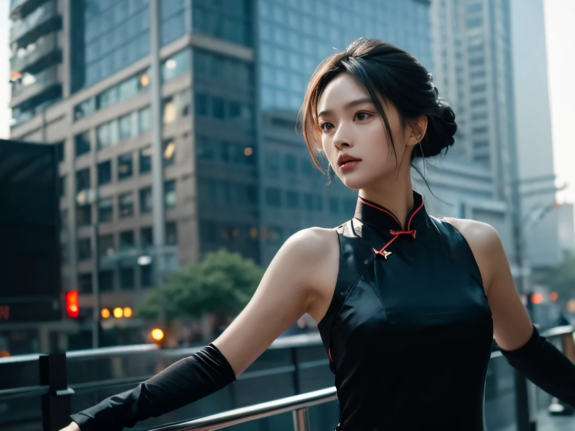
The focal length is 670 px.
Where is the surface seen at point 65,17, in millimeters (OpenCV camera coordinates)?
(-15904, -14184, 48278)

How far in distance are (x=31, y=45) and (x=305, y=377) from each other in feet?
135

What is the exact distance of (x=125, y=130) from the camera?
47681 mm

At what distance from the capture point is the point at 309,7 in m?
57.0

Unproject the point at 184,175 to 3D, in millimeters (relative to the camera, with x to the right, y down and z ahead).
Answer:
(-6999, -2708, 45580)

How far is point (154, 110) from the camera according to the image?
155 feet

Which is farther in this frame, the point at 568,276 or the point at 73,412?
the point at 568,276

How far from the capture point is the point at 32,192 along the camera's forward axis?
7.07 metres

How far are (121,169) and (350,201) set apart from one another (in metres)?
17.3

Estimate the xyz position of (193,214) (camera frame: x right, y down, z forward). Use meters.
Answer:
(-6.23, -0.05, 44.29)

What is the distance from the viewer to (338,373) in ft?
4.89

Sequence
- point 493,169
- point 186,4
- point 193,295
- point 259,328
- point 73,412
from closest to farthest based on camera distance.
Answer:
1. point 259,328
2. point 73,412
3. point 193,295
4. point 186,4
5. point 493,169

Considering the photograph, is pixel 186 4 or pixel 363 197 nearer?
pixel 363 197

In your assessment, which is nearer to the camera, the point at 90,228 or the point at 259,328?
the point at 259,328

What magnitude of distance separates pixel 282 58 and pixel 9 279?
4761 centimetres

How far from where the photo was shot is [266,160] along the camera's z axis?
48.3 m

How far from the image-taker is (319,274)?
1505mm

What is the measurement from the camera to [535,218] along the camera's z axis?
33047 mm

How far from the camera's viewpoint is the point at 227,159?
154 ft

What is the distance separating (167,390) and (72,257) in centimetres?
4210

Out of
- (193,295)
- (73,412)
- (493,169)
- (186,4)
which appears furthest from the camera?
(493,169)

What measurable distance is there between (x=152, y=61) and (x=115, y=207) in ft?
35.7

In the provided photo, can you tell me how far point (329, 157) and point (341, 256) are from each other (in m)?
0.26
